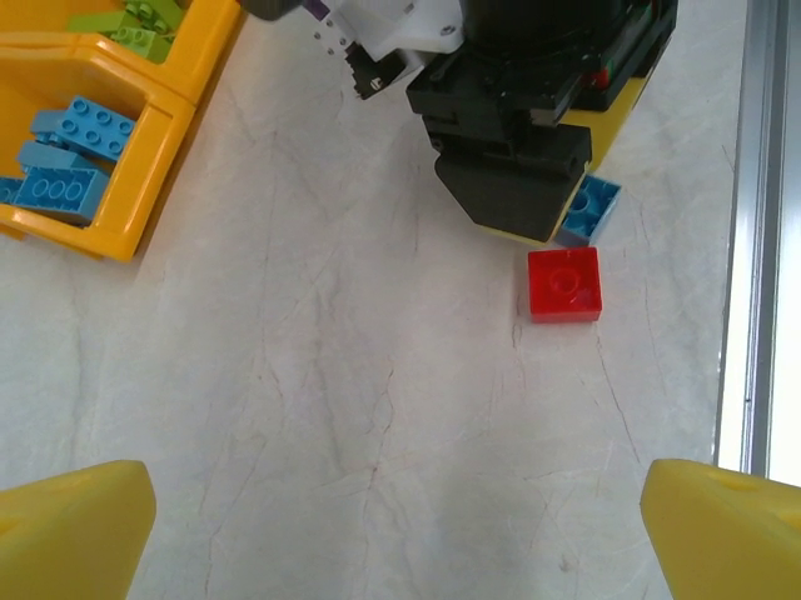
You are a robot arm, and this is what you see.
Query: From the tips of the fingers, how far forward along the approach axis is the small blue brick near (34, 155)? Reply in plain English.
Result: It's 307 millimetres.
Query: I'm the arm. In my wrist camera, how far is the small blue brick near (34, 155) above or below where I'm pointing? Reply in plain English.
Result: Offset is 11 millimetres up.
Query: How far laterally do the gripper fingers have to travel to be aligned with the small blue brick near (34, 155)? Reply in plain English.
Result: Estimate: 268 millimetres to the left.
